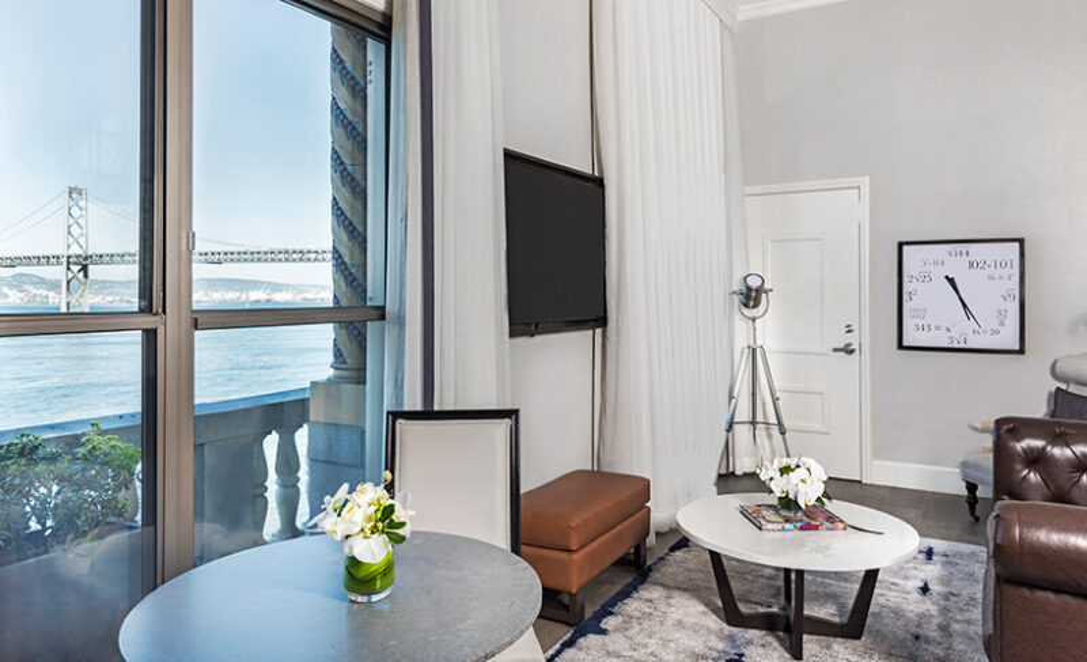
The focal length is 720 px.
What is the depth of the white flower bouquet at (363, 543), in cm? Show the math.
Endpoints: (335, 491), (390, 593)
Actual size ≈ 22.4 cm
Apparent size = sqrt((390 - 335)^2 + (593 - 491)^2) = 116 px
Depth = focal length * actual size / apparent size = 720 * 22.4 / 116 = 139.0 cm
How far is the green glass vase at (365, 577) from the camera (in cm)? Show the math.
Endpoints: (342, 577), (395, 577)
Actual size ≈ 10.2 cm
Apparent size = 395 - 342 = 53 px
Depth = focal length * actual size / apparent size = 720 * 10.2 / 53 = 138.6 cm
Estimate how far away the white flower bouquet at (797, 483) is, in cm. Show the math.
Endpoints: (758, 476), (828, 476)
Actual size ≈ 26.9 cm
Apparent size = 828 - 758 = 70 px
Depth = focal length * actual size / apparent size = 720 * 26.9 / 70 = 276.7 cm
